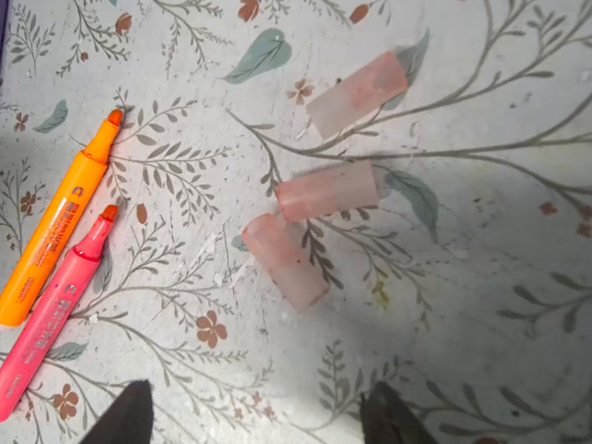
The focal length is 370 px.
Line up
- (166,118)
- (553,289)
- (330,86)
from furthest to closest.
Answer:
(166,118)
(330,86)
(553,289)

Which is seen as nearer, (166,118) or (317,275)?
(317,275)

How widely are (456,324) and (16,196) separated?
23.2cm

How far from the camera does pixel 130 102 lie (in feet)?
0.59

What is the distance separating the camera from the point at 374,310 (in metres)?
0.14

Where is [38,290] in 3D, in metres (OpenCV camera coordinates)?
(-0.135, 0.033, 0.183)

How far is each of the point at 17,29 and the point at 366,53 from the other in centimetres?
22.6

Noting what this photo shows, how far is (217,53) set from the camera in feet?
0.55

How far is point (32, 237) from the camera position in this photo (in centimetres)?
17.6

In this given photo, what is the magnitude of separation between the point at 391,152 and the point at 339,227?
0.03 metres

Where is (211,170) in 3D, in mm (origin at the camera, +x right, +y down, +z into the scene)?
(-39, -22, 163)

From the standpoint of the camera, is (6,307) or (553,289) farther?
(6,307)

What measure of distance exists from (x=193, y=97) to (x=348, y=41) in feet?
0.24

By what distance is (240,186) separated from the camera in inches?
6.22

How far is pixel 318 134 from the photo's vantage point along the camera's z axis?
150 mm

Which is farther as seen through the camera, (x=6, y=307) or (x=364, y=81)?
(x=6, y=307)

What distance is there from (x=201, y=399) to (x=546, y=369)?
12.2 cm

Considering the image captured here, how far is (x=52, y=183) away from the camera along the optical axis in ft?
0.63

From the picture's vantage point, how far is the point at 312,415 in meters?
0.14

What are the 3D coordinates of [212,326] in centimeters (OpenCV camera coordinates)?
(-3.6, 4.1, 15.6)

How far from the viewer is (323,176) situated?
0.14m

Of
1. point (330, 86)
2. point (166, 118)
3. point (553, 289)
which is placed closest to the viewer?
point (553, 289)

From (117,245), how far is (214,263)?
0.183 ft
